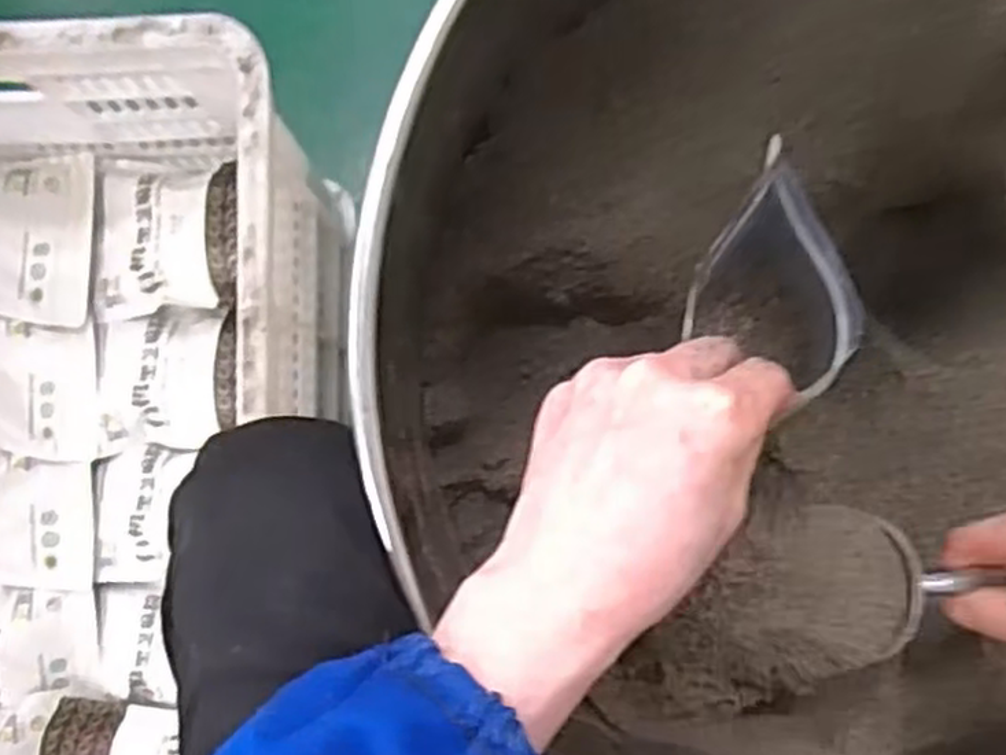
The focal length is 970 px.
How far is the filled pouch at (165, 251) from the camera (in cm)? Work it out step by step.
Endpoints: (139, 161), (139, 317)
Physical size ≈ 12.1 cm
Size in pixels = 317 - 161 = 156 px
Depth = focal length * physical size / size in pixels = 970 * 12.1 / 156 = 75.2 cm
